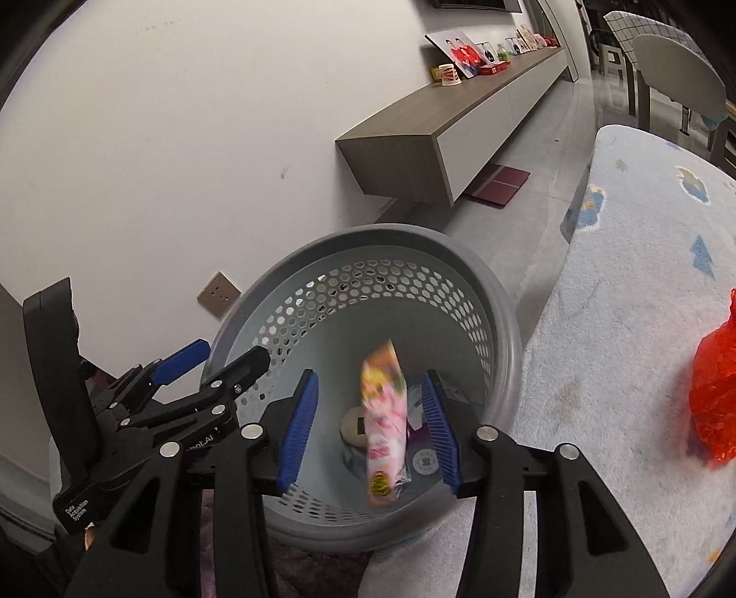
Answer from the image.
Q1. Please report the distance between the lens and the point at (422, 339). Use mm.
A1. 323mm

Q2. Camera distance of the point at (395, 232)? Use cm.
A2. 24cm

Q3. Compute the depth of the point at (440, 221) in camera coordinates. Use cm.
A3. 91cm

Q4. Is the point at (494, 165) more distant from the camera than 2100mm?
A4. no

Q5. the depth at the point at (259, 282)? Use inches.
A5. 11in

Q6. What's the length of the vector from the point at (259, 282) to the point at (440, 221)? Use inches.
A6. 31in

